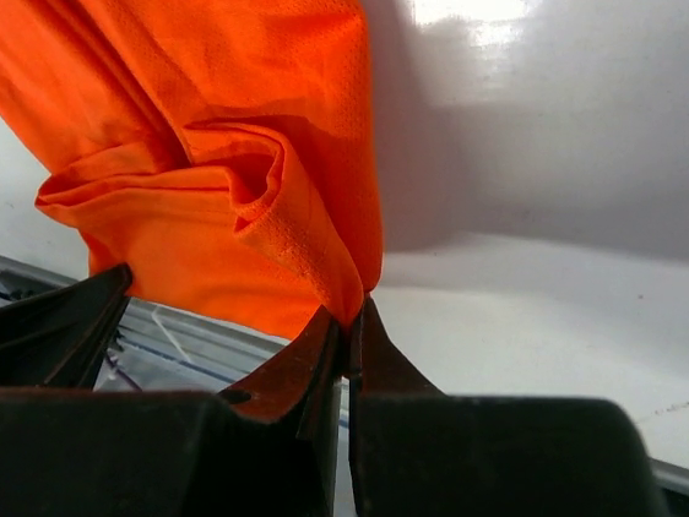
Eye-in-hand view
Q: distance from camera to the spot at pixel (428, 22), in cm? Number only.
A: 11.6
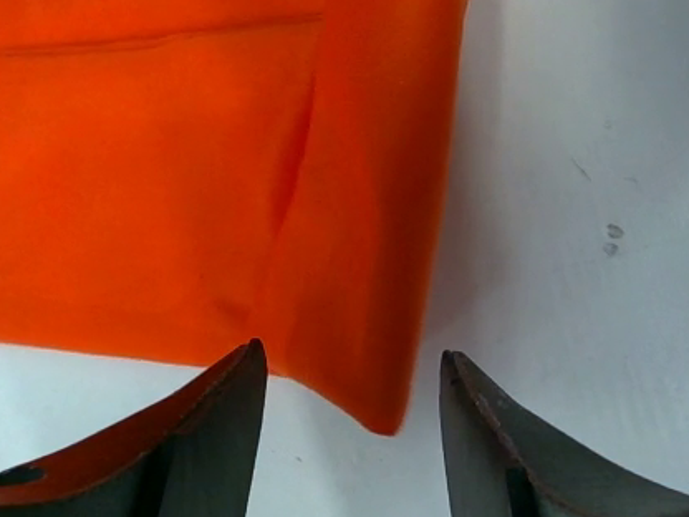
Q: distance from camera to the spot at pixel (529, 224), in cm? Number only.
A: 19.2
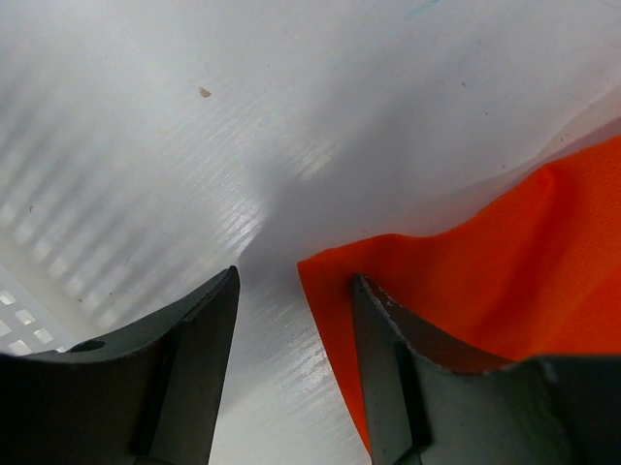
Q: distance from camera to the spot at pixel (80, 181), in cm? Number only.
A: 15.5
